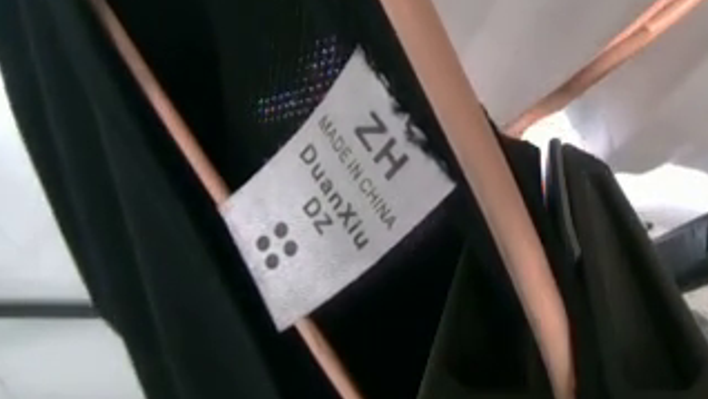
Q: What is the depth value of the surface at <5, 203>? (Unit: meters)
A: 1.045 metres
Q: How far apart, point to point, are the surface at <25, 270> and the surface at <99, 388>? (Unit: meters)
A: 0.185 metres
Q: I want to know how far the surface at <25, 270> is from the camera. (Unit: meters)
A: 1.034 metres
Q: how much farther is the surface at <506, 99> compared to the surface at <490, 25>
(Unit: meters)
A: 0.136 metres
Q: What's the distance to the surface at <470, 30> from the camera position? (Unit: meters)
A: 0.788 metres
